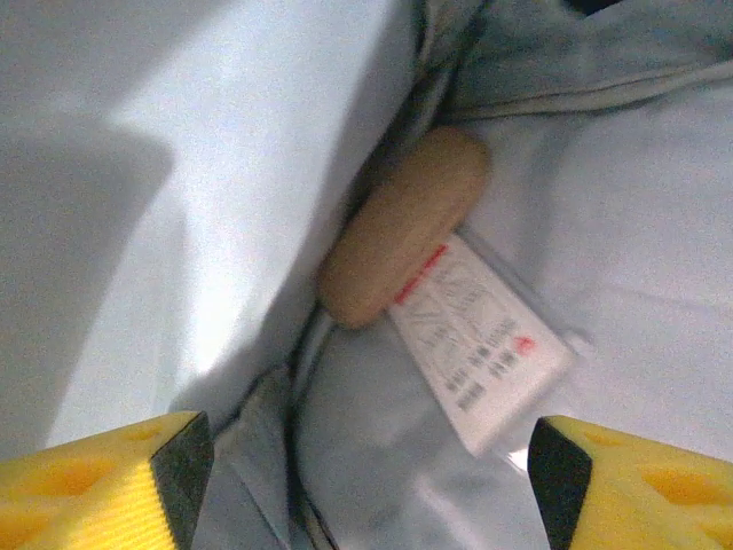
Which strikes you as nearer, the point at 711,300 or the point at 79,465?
the point at 79,465

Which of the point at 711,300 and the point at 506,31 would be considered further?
the point at 506,31

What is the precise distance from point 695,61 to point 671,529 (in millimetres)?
226

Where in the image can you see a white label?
(481,344)

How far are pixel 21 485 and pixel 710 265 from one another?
22.6 centimetres

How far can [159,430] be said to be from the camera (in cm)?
8.1

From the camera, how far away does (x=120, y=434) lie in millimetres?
79

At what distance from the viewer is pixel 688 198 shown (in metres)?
0.192

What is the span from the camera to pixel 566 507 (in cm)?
7.9

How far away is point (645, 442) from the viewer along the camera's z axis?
0.077 meters

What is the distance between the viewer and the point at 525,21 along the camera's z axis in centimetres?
25.3

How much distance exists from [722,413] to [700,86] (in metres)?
0.141

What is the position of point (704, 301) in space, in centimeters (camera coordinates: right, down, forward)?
(13.7, 1.1, 18.0)

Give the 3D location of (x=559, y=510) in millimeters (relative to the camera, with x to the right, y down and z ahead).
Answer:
(36, 43, 82)

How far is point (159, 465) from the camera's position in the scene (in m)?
0.073

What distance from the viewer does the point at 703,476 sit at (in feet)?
0.220

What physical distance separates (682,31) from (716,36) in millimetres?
14

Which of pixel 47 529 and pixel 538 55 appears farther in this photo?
pixel 538 55
